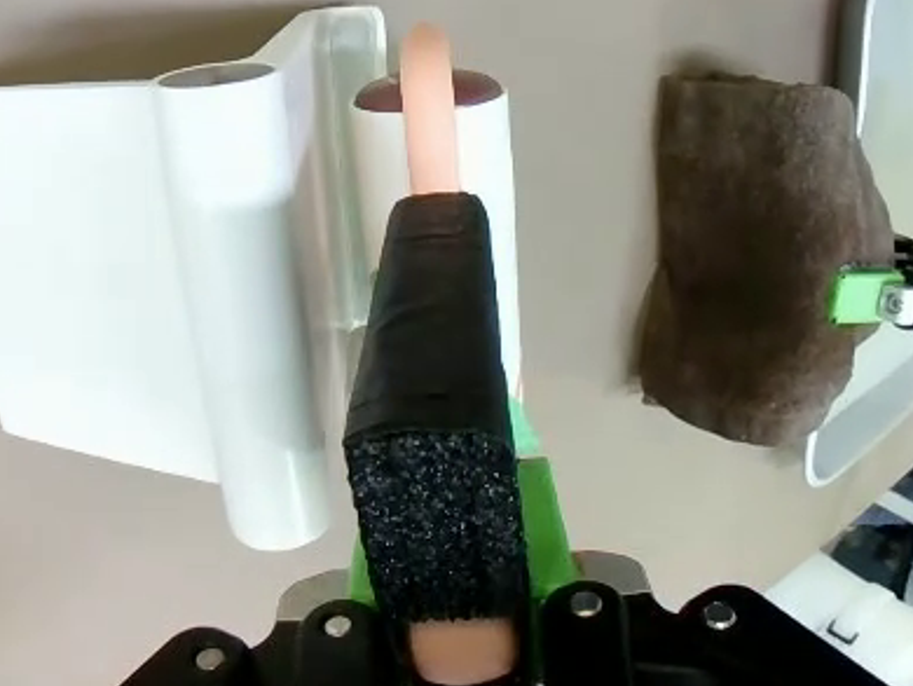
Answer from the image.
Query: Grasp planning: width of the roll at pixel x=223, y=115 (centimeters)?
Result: ~2.4 centimeters.
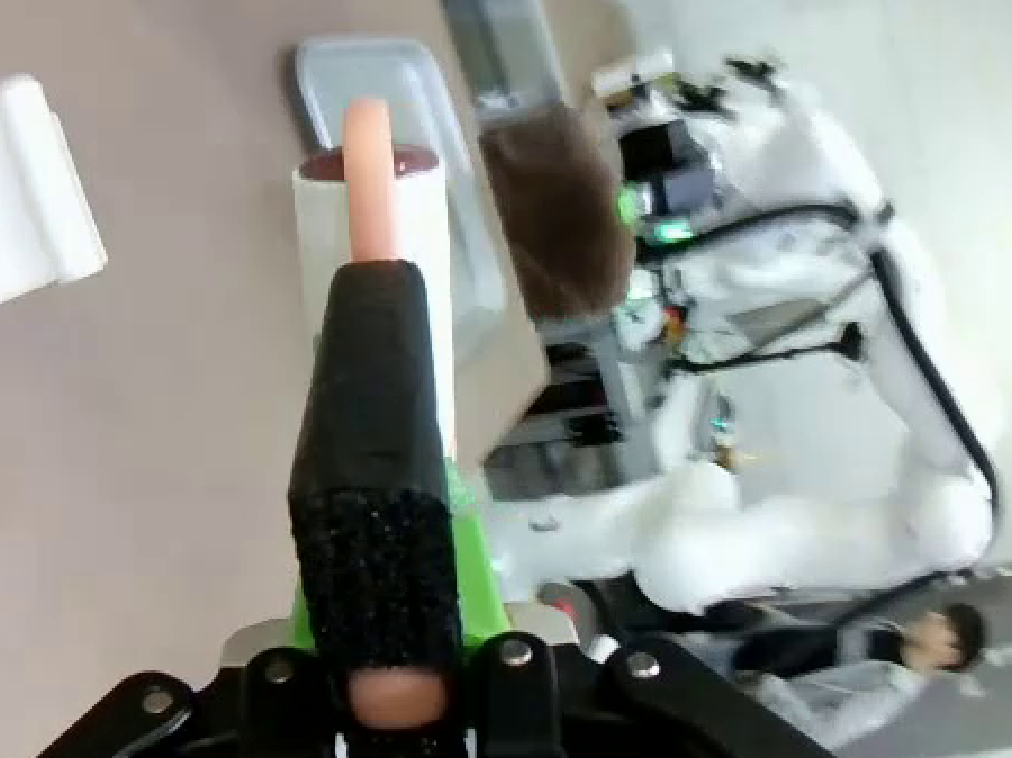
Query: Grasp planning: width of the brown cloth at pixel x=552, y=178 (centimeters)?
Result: ~9.1 centimeters.
